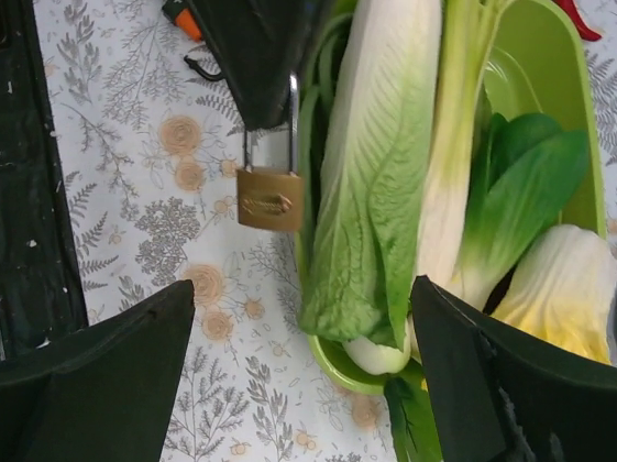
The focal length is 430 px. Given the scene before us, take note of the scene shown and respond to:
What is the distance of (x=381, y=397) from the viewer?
0.431m

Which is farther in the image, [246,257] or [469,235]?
[246,257]

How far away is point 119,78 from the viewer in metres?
0.415

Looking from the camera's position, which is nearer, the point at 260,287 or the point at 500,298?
the point at 500,298

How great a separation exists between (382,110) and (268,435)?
31.5cm

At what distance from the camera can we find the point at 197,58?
1.400 feet

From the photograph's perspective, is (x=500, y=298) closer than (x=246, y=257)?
Yes

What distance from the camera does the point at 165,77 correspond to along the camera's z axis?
42.1 centimetres

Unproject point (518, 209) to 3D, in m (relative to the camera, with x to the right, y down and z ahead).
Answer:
(0.170, -0.017, 0.349)

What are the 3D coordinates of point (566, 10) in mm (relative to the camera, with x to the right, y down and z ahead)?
(282, -241, 468)

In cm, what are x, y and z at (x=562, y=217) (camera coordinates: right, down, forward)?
(24.1, -1.3, 40.7)

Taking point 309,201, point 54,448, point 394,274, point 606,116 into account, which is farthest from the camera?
point 606,116

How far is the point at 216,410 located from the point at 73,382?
36.9cm

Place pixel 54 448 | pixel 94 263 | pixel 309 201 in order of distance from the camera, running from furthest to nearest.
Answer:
pixel 94 263 → pixel 309 201 → pixel 54 448

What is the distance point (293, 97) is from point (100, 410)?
0.132 metres

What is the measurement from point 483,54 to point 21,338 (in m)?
0.486

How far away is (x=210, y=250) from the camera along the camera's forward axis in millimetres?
417

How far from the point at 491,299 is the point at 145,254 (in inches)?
12.39

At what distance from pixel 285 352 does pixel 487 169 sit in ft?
0.815

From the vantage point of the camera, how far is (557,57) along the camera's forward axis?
0.414 metres

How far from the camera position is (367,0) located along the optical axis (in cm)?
32.6

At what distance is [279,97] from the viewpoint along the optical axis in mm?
168

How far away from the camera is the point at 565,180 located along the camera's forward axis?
359 millimetres
